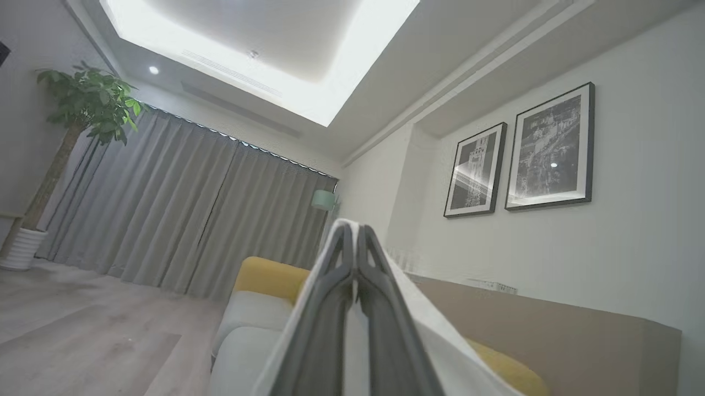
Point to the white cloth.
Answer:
(407, 285)

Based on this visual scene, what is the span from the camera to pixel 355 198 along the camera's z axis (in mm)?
3203

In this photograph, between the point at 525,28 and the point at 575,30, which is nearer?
the point at 575,30

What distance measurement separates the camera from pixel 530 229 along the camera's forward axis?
1.334 m

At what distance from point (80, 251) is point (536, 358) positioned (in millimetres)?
4224

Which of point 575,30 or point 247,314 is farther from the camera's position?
point 247,314

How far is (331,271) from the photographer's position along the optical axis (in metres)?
0.082

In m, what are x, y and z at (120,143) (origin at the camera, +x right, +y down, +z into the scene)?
(-2.840, -0.817, 3.208)

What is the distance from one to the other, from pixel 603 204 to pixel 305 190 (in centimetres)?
342.2

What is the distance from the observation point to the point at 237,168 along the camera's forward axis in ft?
12.051

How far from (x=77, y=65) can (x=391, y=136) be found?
3.143 meters

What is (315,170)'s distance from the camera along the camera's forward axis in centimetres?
407.4

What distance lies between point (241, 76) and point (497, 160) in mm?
2774

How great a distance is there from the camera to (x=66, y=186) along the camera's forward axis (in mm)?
2948

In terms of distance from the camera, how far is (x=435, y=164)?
236.8 cm

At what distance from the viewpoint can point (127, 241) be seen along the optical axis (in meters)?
3.101

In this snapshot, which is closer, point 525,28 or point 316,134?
point 525,28

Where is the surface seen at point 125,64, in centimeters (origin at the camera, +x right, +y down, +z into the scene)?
(-277.4, -178.6, 315.6)
